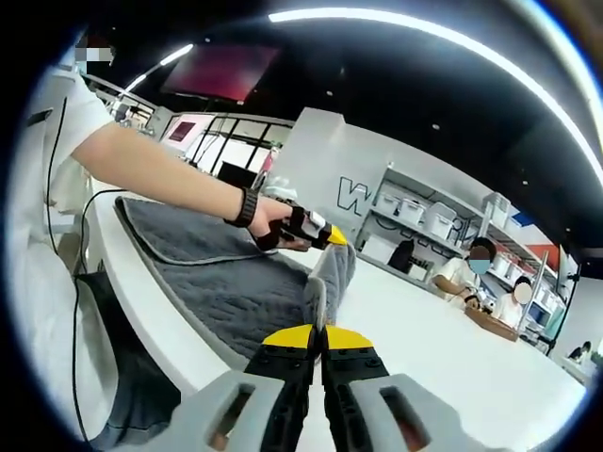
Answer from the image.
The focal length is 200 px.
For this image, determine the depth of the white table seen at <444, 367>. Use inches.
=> 8.1 inches
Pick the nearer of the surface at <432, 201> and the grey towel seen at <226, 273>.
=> the grey towel seen at <226, 273>
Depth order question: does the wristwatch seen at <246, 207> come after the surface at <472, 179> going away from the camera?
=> no
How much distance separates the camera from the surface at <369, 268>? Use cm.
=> 94.8 centimetres
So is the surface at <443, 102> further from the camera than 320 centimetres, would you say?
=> no
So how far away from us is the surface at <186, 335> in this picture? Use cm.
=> 11.7 centimetres
